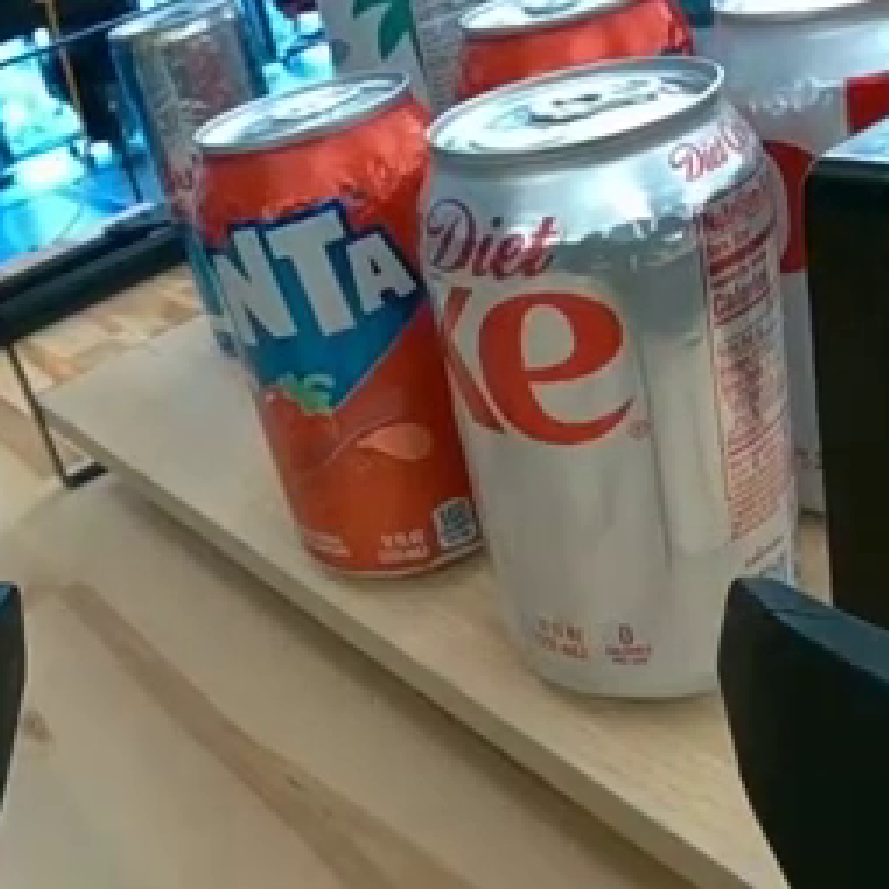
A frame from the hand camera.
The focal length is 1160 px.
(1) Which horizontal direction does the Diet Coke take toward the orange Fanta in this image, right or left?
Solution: left
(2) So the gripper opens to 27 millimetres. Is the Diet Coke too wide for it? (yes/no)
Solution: Yes.
